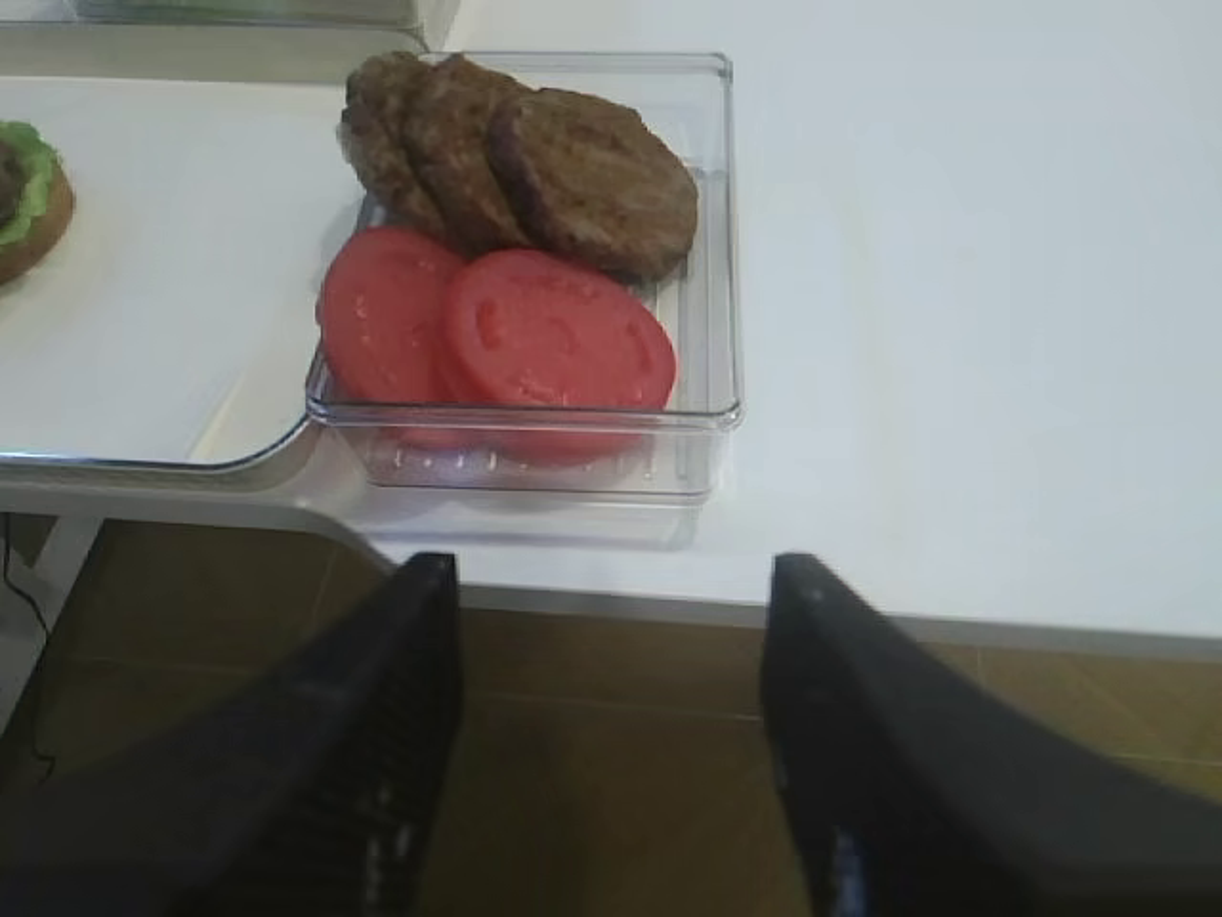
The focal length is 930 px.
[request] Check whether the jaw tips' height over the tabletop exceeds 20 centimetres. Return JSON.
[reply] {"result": false}
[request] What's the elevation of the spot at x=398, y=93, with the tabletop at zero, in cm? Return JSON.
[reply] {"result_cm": 7.1}
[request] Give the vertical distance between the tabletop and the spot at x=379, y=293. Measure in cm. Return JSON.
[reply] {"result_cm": 4.8}
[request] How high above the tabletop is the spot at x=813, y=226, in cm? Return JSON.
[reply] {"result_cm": 0.0}
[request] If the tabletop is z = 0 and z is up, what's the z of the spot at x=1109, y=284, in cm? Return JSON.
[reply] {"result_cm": 0.0}
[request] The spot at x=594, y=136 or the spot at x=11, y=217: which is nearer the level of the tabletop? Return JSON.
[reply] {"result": "spot at x=11, y=217"}
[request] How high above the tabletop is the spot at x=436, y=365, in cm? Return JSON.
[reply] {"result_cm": 3.6}
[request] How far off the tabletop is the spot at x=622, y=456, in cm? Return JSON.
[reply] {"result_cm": 1.7}
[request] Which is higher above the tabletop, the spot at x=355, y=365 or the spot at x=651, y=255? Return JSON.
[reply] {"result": "spot at x=355, y=365"}
